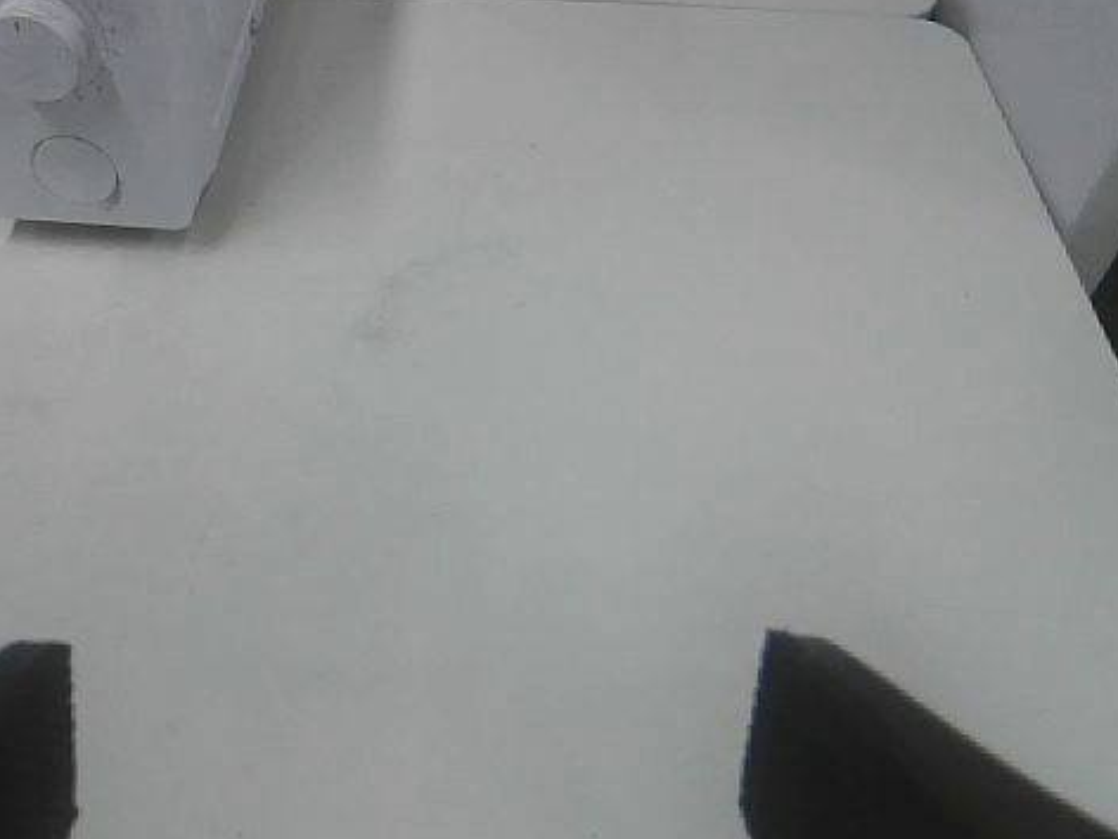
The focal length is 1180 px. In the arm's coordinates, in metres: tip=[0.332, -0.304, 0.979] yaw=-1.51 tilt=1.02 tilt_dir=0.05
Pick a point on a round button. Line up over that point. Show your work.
Round button: pixel (72, 167)
Spot straight below the gripper: below the image
Error right in the image ≈ -0.133 m
Error up in the image ≈ 0.341 m
Image right, in the arm's axes = (cos(yaw), sin(yaw)) = (cos(-1.51), sin(-1.51)) = (0.061, -0.998)
Image up, in the arm's axes = (-sin(yaw), cos(yaw)) = (0.998, 0.061)
Move = error right * image right + error up * image up = -0.133 * (0.061, -0.998) + 0.341 * (0.998, 0.061) = (0.332, 0.154) m
Goal = tip + move = (0.332, -0.304) + (0.332, 0.154) = (0.664, -0.150) m
Length of the move = sqrt(0.332^2 + 0.154^2) = 0.366 m
Already lined up (within 0.02 m)? 0.366 >= 0.02, so no
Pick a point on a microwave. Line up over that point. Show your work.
Microwave: pixel (41, 41)
Spot straight below the gripper: below the image
Error right in the image ≈ -0.128 m
Error up in the image ≈ 0.329 m
Image right, in the arm's axes = (cos(yaw), sin(yaw)) = (cos(-1.51), sin(-1.51)) = (0.061, -0.998)
Image up, in the arm's axes = (-sin(yaw), cos(yaw)) = (0.998, 0.061)
Move = error right * image right + error up * image up = -0.128 * (0.061, -0.998) + 0.329 * (0.998, 0.061) = (0.321, 0.148) m
Goal = tip + move = (0.332, -0.304) + (0.321, 0.148) = (0.653, -0.156) m
Length of the move = sqrt(0.321^2 + 0.148^2) = 0.353 m
Already lined up (within 0.02 m)? 0.353 >= 0.02, so no
